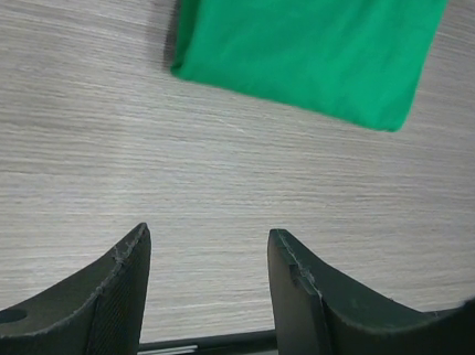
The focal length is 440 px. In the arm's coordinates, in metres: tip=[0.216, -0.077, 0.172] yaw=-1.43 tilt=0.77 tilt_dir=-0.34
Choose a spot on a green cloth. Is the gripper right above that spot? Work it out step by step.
Green cloth: at (313, 10)
Going straight down, the gripper lands at: (115, 159)
Gap right in the picture ≈ 0.141 m
Gap up in the picture ≈ 0.102 m
Picture right, in the arm's axes = (cos(yaw), sin(yaw)) = (cos(-1.43), sin(-1.43)) = (0.140, -0.990)
Picture up, in the arm's axes = (-sin(yaw), cos(yaw)) = (0.990, 0.140)
Move = gap right × picture right + gap up × picture up = 0.141 × (0.140, -0.990) + 0.102 × (0.990, 0.140) = (0.121, -0.125) m
New position = tip + move = (0.216, -0.077) + (0.121, -0.125) = (0.337, -0.202) m
Length of the move = √(0.121² + (-0.125)²) = 0.174 m
Lined up (within 0.02 m)? 0.174 ≥ 0.02, so no
